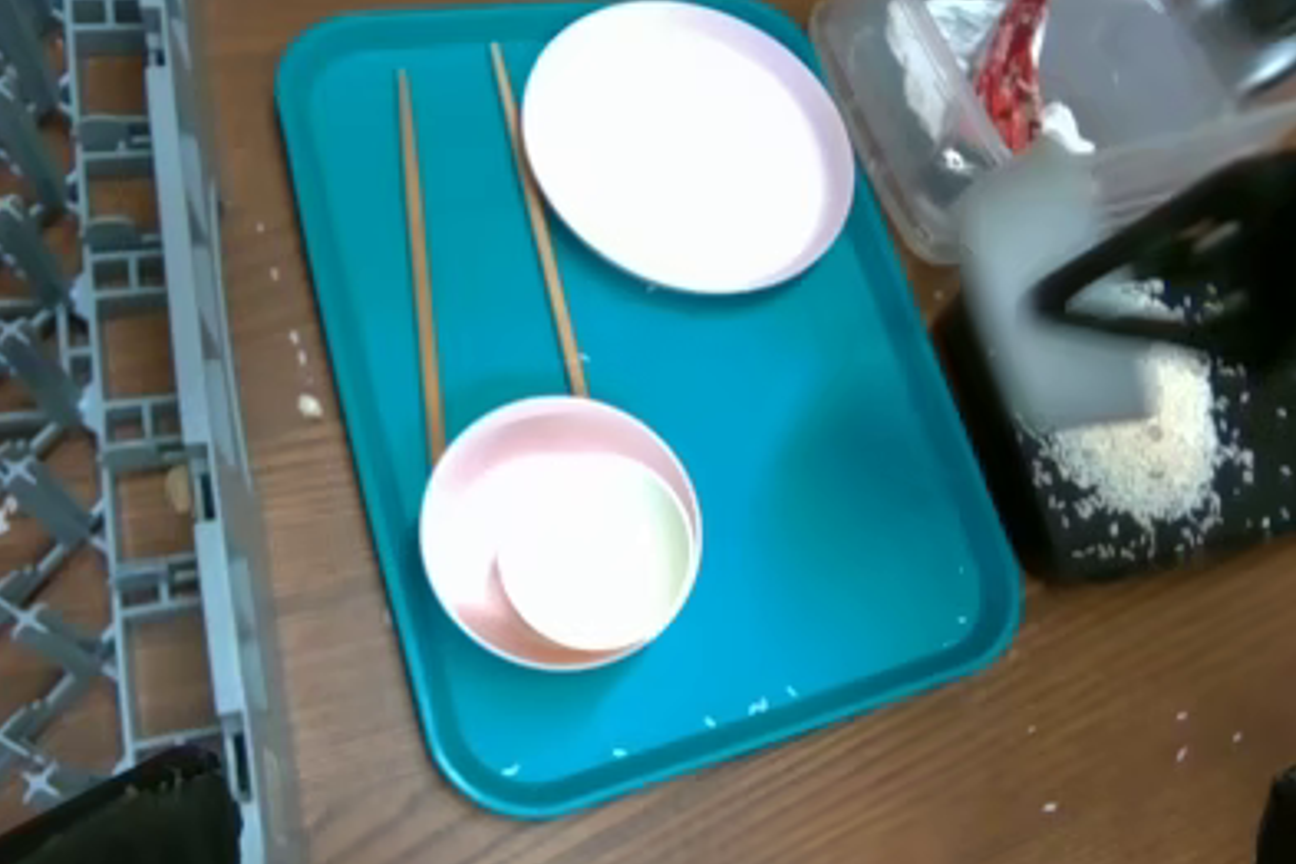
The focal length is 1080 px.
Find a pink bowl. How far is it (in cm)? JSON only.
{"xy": [545, 427], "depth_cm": 47.2}
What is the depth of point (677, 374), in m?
0.55
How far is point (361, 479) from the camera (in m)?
0.49
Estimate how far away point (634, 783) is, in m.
0.46
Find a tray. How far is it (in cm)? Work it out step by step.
Location: (855, 605)
Edges: (354, 448), (898, 267)
Span in pixels = sqrt((898 - 354)**2 + (448 - 267)**2) = 573 px
Actual span ~ 30.5 cm
Distance from the camera = focal length * actual span / span in pixels = 1080 * 30.5 / 573 = 57.5 cm
